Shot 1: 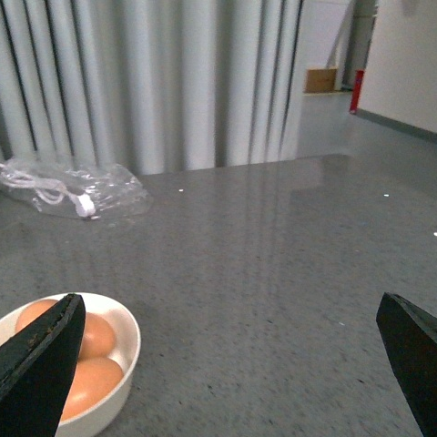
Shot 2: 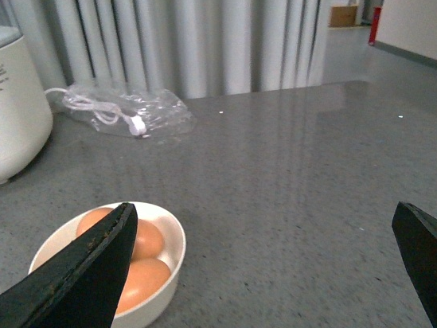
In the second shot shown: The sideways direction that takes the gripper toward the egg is left.
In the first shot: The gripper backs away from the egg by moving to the right.
